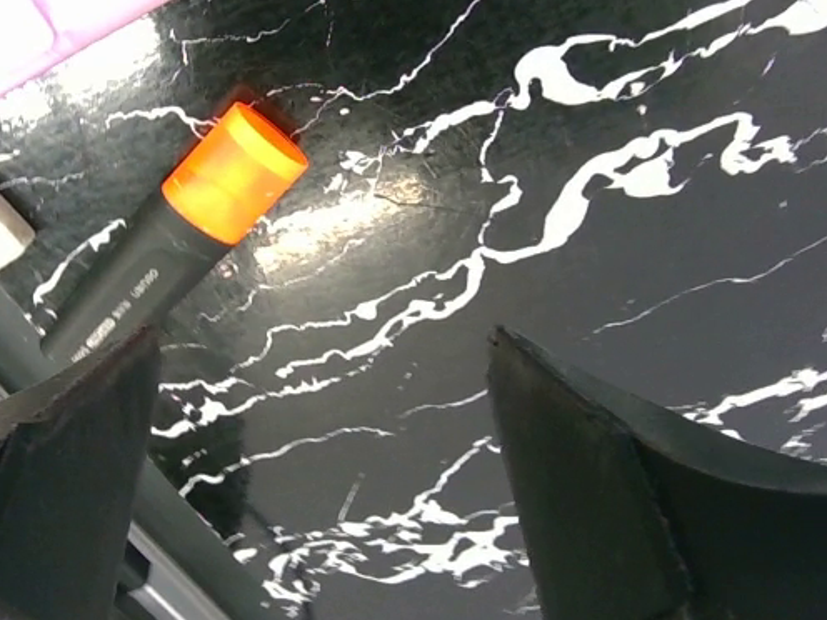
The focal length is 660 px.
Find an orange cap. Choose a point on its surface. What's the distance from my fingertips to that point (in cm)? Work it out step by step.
Where the fingertips would meet: at (318, 345), depth ≈ 14.9 cm
Orange cap: at (244, 162), depth ≈ 17.4 cm
Ahead = object depth − fingertip depth = 17.4 − 14.9 = 2.5 cm
Right of the fingertips ≈ -2.0 cm
Down from the fingertips ≈ -4.5 cm
Distance = √(ahead² + right² + down²) = √(2.5² + (-2.0)² + (-4.5)²) = 5.5 cm
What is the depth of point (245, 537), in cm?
27.7
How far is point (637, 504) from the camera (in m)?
0.08
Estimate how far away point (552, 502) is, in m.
0.11
